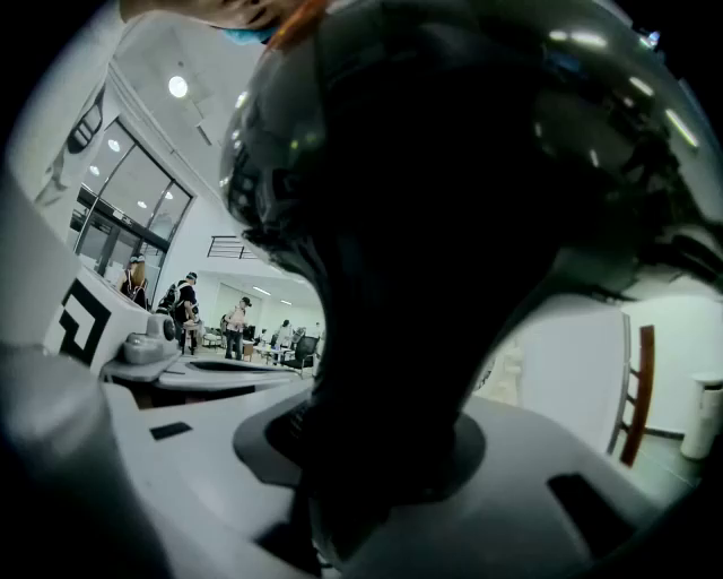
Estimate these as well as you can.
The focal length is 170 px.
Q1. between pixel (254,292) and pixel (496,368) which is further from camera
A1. pixel (254,292)

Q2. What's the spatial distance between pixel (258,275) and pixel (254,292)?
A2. 0.7 m

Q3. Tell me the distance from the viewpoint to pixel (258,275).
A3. 4.6 m

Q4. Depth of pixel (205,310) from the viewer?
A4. 4.5 m

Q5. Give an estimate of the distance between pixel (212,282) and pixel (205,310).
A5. 1.0 m

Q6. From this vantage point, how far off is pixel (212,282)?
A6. 4.6 m

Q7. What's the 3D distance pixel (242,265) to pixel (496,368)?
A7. 5.9 m

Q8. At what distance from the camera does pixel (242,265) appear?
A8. 4.6 m

